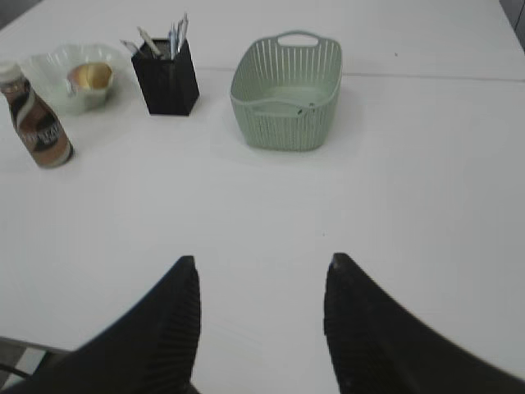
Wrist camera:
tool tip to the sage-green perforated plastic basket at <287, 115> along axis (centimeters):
42.8
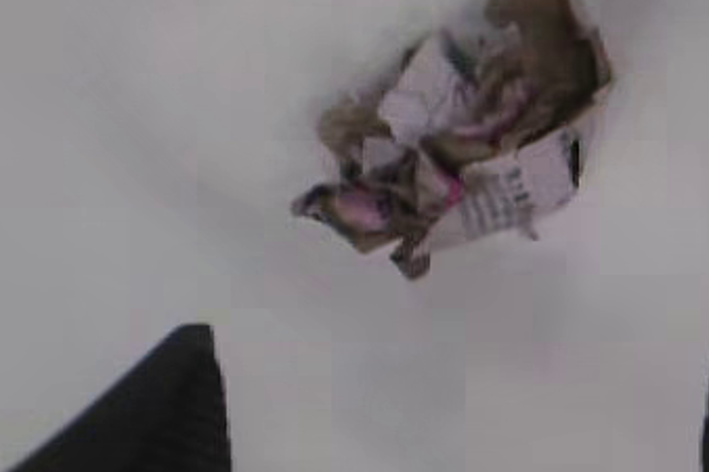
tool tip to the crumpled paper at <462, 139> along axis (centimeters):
4.2
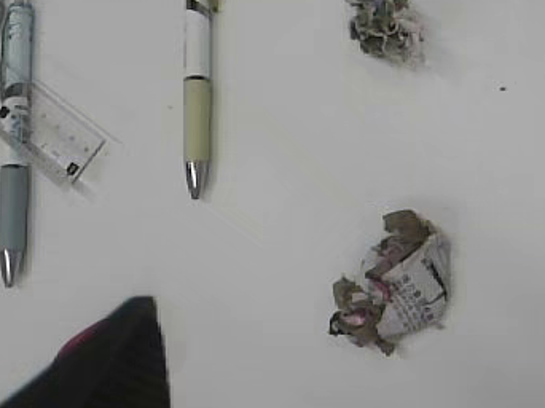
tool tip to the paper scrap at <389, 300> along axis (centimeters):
14.7
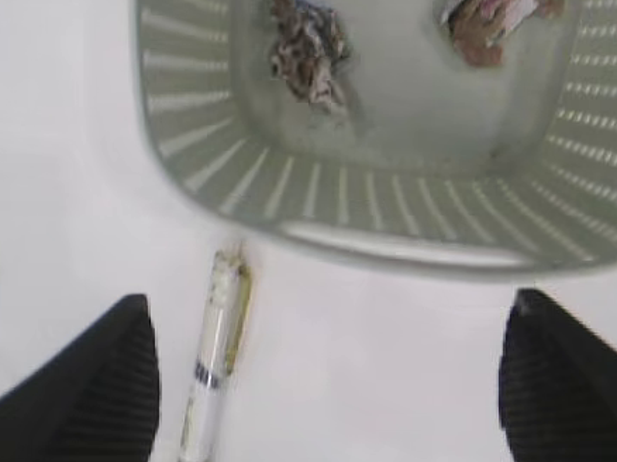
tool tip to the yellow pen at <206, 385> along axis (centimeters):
10.6
